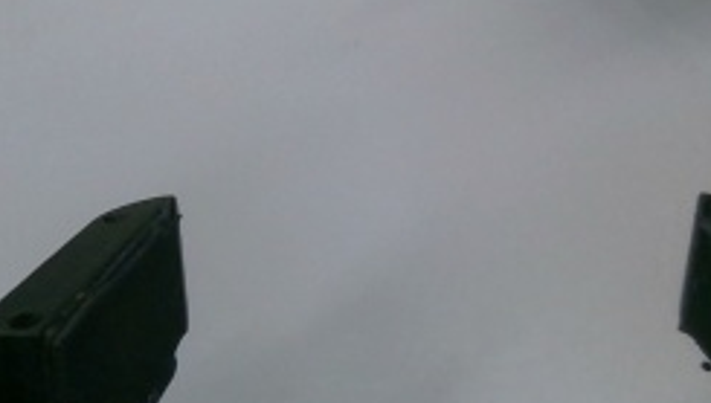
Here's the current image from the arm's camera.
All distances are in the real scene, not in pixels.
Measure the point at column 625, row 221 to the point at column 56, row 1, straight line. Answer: 26.9 cm
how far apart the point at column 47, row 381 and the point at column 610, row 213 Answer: 21.2 cm
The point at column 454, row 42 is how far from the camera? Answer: 29.2 cm
